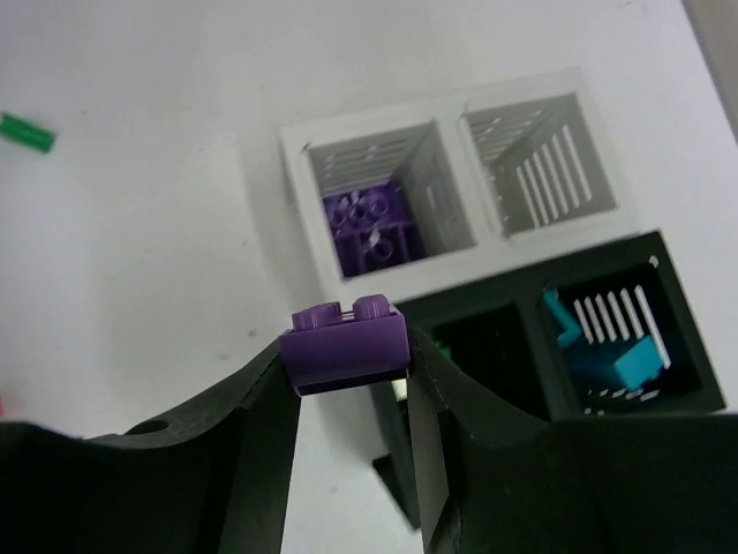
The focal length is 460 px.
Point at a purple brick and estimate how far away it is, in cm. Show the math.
Location: (346, 346)
Endpoints: (281, 355), (406, 333)
Size in pixels = sqrt((406 - 281)^2 + (355 - 333)^2) = 127 px
Real size: about 3.2 cm
Distance = focal length * real size / size in pixels = 460 * 3.2 / 127 = 11.6 cm
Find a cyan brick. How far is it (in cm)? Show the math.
Location: (629, 360)
Endpoints: (629, 350), (652, 378)
Size in pixels = sqrt((652 - 629)^2 + (378 - 350)^2) = 36 px
Real size: about 2.2 cm
Distance = focal length * real size / size in pixels = 460 * 2.2 / 36 = 28.1 cm
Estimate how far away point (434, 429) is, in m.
0.080
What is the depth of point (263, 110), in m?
0.377
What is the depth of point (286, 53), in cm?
38.9
